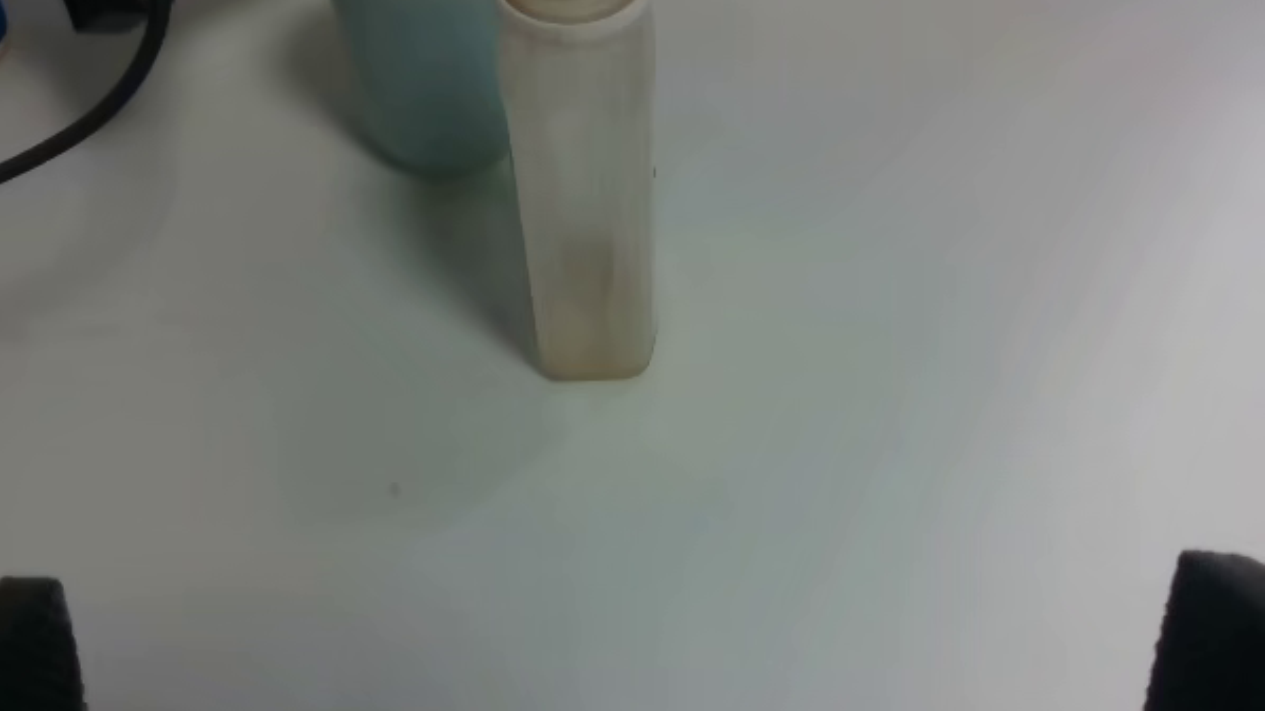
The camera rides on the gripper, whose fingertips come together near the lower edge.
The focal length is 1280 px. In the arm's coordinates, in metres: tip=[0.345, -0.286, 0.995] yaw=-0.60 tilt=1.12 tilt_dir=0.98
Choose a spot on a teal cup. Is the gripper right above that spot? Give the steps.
Teal cup: at (413, 5)
Going straight down, the gripper lands: below the picture
Gap right in the picture ≈ -0.053 m
Gap up in the picture ≈ 0.299 m
Picture right, in the arm's axes = (cos(yaw), sin(yaw)) = (cos(-0.60), sin(-0.60)) = (0.825, -0.565)
Picture up, in the arm's axes = (-sin(yaw), cos(yaw)) = (0.565, 0.825)
Move = gap right × picture right + gap up × picture up = -0.053 × (0.825, -0.565) + 0.299 × (0.565, 0.825) = (0.125, 0.277) m
New position = tip + move = (0.345, -0.286) + (0.125, 0.277) = (0.470, -0.009) m
Length of the move = √(0.125² + 0.277²) = 0.304 m
Lined up (within 0.02 m)? 0.304 ≥ 0.02, so no
